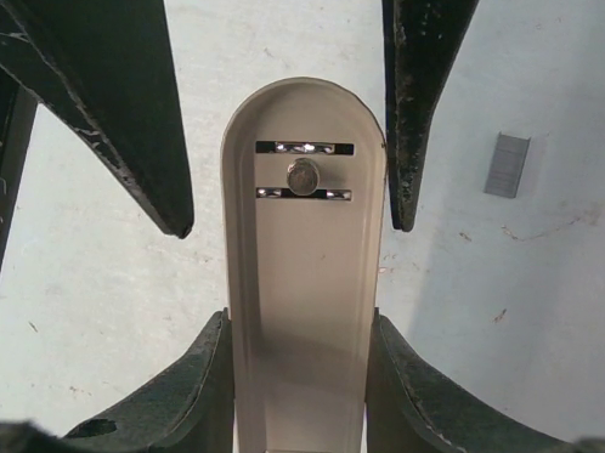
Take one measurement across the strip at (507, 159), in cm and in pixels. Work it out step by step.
Real size ≈ 2.6 cm
Edges: (499, 195), (514, 136)
Size in pixels = √((514 − 499)² + (195 − 136)²) = 61 px
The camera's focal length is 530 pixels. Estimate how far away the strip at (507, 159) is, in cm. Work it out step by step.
Depth = focal length × real size ÷ size in pixels = 530 × 2.6 ÷ 61 = 22.6 cm
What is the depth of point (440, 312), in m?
0.230
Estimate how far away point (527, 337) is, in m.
0.224
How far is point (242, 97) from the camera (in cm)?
24.4
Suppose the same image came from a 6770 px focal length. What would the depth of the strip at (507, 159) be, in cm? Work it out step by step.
Depth = focal length × real size ÷ size in pixels = 6770 × 2.6 ÷ 61 = 288.6 cm
